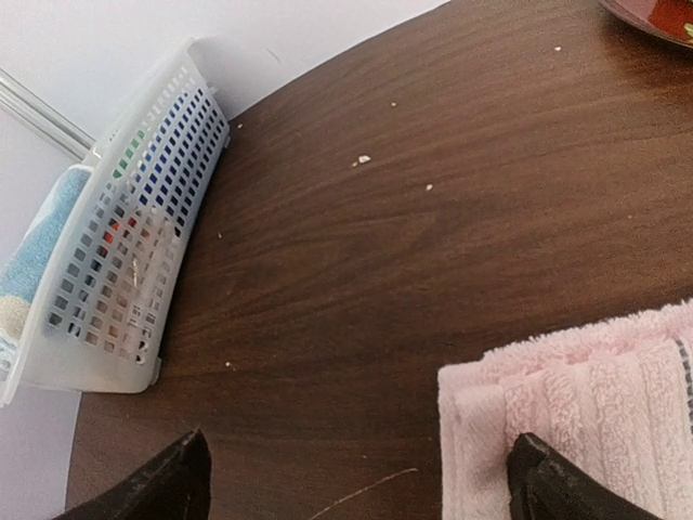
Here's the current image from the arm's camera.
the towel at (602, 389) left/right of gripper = right
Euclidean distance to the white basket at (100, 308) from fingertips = 19cm
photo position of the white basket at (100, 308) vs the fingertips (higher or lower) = higher
